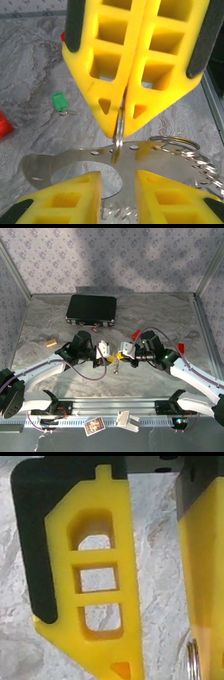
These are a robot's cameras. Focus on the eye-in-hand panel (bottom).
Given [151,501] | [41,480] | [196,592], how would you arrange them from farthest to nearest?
[151,501]
[196,592]
[41,480]

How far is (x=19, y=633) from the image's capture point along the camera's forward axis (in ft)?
0.976

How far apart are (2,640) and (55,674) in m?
0.042

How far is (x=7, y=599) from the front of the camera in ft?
1.019

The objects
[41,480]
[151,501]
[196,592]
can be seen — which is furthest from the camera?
[151,501]

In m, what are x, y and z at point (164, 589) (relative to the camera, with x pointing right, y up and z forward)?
(0.040, -0.016, 0.317)

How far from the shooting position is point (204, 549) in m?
0.116

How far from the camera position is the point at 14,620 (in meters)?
0.302

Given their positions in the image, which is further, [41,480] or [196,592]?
[196,592]

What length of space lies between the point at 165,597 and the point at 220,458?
0.220 metres

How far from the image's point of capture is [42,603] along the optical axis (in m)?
0.105

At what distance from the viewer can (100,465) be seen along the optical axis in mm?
100

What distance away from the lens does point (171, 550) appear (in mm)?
336

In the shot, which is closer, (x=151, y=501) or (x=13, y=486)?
(x=13, y=486)

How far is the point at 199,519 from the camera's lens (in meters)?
0.119

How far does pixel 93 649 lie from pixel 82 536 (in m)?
0.029

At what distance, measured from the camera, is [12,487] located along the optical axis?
99mm

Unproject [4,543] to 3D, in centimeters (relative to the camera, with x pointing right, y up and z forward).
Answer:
(-7.8, 1.9, 33.5)

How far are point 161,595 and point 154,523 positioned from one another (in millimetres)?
67

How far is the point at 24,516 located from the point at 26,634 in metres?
0.208

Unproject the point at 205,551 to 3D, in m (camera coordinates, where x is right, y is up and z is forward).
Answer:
(0.026, 0.005, 0.114)
